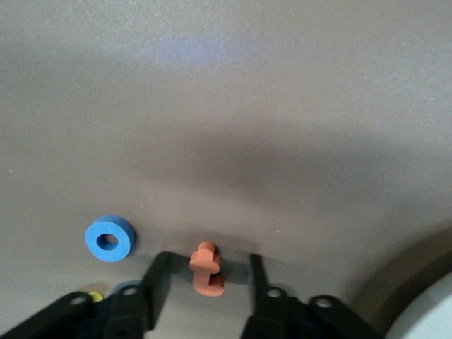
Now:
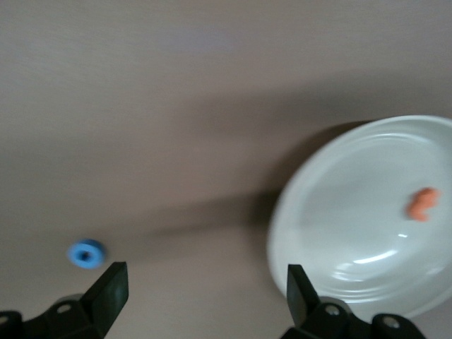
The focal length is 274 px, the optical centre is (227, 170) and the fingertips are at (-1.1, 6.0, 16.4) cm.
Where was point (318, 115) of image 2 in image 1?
out of view
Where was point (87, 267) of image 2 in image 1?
[104, 258]
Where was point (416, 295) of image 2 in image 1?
out of view
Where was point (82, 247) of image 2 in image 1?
[108, 227]
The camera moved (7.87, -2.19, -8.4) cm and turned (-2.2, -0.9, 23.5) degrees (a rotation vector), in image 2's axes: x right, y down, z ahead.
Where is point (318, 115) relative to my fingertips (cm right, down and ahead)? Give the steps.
Match in image 1: out of view, so can't triangulate
Depth by eye ≈ 21.3 cm
Right of the camera = (x − centre x) × depth ÷ focal length = (318 − 227) × 21.3 ÷ 274 = 7.1 cm
Down from the camera = (y − centre y) × depth ÷ focal length = (115 − 170) × 21.3 ÷ 274 = -4.3 cm
Offset = (right, down, depth) − fingertips = (7.1, -4.3, 21.3) − (-1.1, 6.0, 16.4) = (8.2, -10.3, 4.9) cm
Between the fingers? no
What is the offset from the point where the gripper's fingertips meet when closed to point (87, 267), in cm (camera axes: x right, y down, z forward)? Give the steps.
Match in image 1: (104, 258)
Lens distortion: small
Without the rotation = (104, 258) rotated by (2.2, 0.9, -23.5) degrees = (153, 286)
Disparity in x = 153 − 87 = 66 px
Pixels from centre = 153 − 227 = -74 px
Depth = (focal length × move right − pixels from centre × move ahead) ÷ disparity = (274 × 7.87 − (-74) × (-8.4)) ÷ 66 = (2156.38 − 621.6) ÷ 66 = 1534.78 ÷ 66 = 23.3 cm
Right of the camera ≈ -12.1 cm
Down from the camera ≈ 8.3 cm
Offset = (right, down, depth) − fingertips = (-12.1, 8.3, 23.3) − (-1.1, 6.0, 16.4) = (-11.0, 2.3, 6.9) cm
Between the fingers? no
